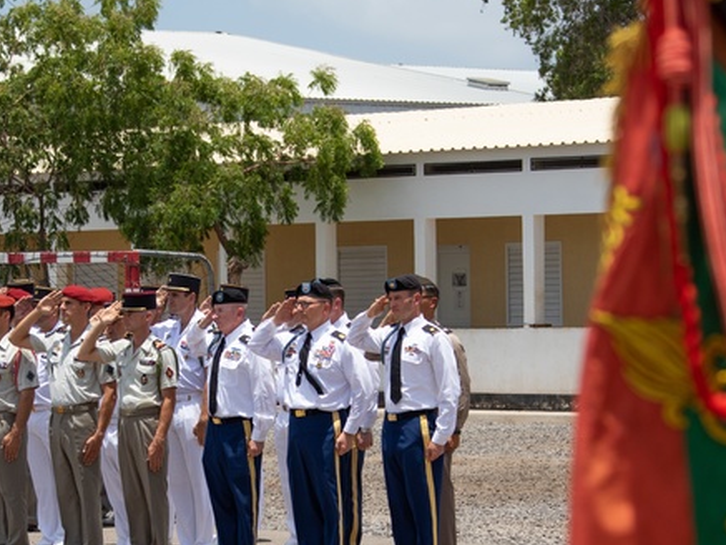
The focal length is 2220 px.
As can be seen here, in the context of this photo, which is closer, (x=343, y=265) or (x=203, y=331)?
(x=203, y=331)

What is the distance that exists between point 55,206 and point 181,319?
64.8 ft

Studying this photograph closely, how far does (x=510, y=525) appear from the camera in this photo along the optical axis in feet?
57.0

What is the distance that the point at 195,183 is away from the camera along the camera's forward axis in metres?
33.3

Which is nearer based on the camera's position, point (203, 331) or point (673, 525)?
point (673, 525)

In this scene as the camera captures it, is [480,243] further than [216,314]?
Yes

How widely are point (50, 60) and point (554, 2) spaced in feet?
45.7

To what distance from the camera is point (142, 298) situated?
14251 mm

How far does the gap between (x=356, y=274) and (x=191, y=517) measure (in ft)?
76.9

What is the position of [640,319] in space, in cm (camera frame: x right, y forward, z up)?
(35, 277, -6)

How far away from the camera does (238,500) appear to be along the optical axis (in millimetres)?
13865

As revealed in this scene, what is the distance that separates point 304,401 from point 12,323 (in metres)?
2.92

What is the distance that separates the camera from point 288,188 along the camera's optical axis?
34074 mm

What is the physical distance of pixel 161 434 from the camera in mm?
14084

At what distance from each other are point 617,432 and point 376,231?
117 ft

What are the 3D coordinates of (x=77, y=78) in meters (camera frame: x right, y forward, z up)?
(-4.36, 33.85, 2.95)

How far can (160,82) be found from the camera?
3445 cm

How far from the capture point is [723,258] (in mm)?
2608

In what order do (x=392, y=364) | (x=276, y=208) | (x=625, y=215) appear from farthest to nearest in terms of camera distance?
(x=276, y=208) > (x=392, y=364) > (x=625, y=215)

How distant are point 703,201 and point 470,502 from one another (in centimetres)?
1682

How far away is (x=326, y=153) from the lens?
110 feet

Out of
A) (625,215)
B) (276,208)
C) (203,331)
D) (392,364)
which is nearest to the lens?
(625,215)

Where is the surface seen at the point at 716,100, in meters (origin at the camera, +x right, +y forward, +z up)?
(0.44, 2.75, 0.21)
